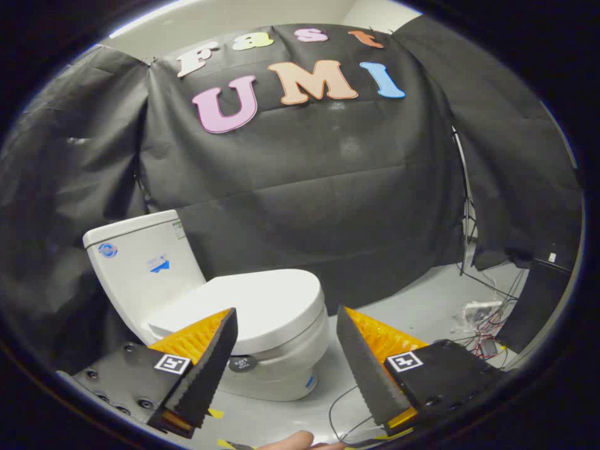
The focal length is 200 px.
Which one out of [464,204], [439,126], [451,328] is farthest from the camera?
[464,204]

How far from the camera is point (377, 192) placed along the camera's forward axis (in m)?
0.760

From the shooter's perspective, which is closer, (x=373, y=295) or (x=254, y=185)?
(x=254, y=185)

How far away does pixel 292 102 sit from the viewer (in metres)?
0.685

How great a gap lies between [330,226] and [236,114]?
66.4 cm

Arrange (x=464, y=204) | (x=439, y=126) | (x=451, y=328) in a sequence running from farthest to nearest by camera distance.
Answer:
(x=464, y=204) > (x=439, y=126) > (x=451, y=328)

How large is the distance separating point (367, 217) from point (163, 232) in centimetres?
74.0

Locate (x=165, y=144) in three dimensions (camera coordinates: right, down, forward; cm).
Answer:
(-62.1, -44.7, 74.1)

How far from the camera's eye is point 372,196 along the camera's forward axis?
0.763 m

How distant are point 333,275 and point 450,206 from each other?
2.247 ft

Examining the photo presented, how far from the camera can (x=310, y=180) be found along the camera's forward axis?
0.757 metres

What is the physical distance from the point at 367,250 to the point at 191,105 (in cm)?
109.7

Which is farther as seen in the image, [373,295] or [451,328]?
[373,295]

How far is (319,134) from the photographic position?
2.387ft

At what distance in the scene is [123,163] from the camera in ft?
1.980

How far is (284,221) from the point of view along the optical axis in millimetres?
787

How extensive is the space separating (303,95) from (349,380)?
1.169 metres

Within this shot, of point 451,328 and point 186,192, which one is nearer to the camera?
point 451,328

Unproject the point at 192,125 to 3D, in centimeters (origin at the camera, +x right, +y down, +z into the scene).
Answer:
(-47.5, -51.9, 72.6)

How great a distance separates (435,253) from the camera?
861 mm

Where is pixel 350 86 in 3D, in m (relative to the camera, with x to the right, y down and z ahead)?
(0.228, -0.691, 0.672)

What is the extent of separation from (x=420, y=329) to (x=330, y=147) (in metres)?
0.853

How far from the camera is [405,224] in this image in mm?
788
